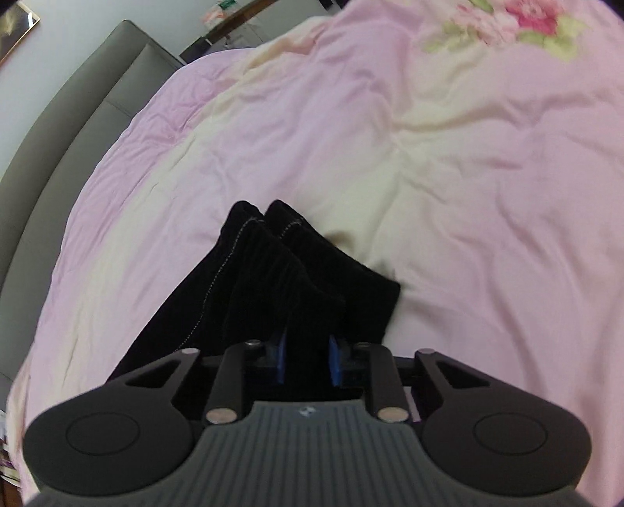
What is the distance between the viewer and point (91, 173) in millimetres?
791

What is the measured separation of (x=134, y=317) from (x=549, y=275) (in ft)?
1.17

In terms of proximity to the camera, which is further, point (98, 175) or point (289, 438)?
point (98, 175)

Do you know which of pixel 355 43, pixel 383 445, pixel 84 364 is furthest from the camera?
pixel 84 364

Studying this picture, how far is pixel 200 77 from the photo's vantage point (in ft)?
1.85

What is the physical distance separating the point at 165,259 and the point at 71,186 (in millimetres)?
880

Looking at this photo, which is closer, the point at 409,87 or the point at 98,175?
the point at 409,87

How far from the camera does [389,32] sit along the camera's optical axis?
0.23m

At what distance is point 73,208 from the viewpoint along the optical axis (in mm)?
613

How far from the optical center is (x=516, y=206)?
0.386 ft

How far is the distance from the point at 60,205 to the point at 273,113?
38.22 inches

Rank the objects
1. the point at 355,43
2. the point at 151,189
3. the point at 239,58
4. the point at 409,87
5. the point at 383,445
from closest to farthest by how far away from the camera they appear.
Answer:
1. the point at 383,445
2. the point at 409,87
3. the point at 355,43
4. the point at 151,189
5. the point at 239,58

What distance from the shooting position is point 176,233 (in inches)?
11.99

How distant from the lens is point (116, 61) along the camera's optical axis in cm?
74.7

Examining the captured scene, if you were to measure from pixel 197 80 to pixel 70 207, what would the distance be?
672 mm

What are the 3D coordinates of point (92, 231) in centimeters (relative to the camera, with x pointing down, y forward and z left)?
(-6.8, 56.1, 52.0)

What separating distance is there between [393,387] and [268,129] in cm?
29.8

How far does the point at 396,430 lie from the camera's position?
0.05 meters

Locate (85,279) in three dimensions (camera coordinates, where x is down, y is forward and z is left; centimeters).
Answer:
(4.0, 46.7, 45.3)

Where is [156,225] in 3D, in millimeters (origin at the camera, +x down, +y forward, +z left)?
(-44, 340, 197)

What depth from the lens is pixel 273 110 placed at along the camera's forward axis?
31.1 cm

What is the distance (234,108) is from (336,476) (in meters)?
0.45

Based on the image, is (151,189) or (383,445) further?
(151,189)
